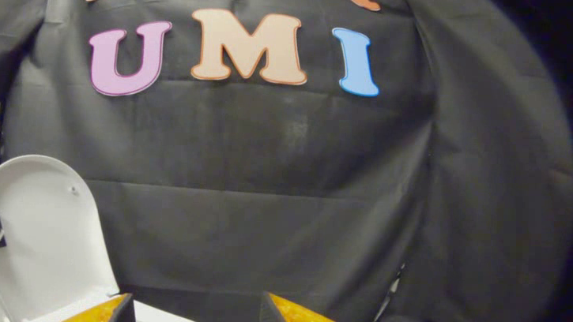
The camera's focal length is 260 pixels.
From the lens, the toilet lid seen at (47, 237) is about 34.1 cm away.
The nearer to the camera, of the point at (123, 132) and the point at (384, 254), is the point at (123, 132).
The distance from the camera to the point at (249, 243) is 73.6 cm.
